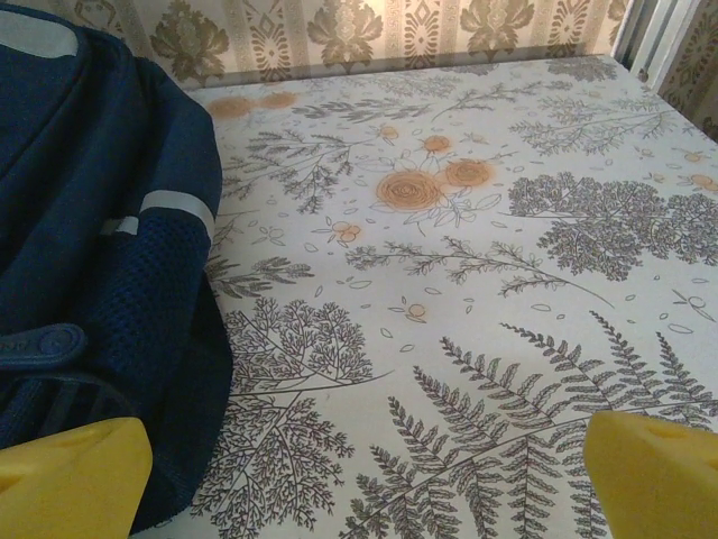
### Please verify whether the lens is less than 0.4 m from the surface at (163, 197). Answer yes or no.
Yes.

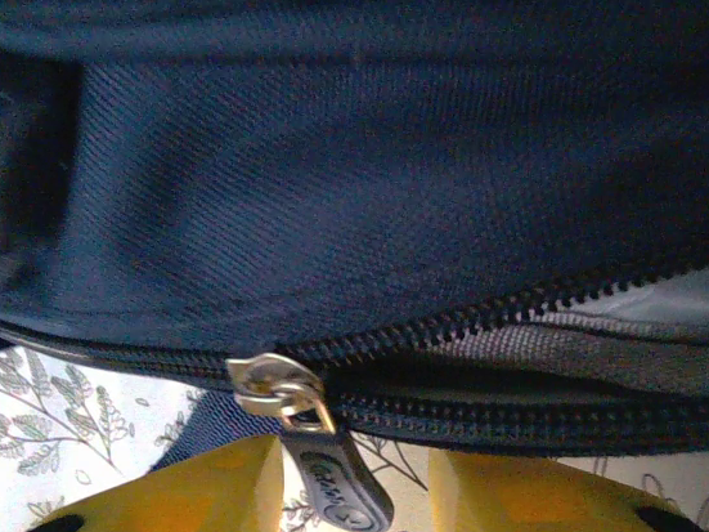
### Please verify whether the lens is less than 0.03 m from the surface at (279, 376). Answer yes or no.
No.

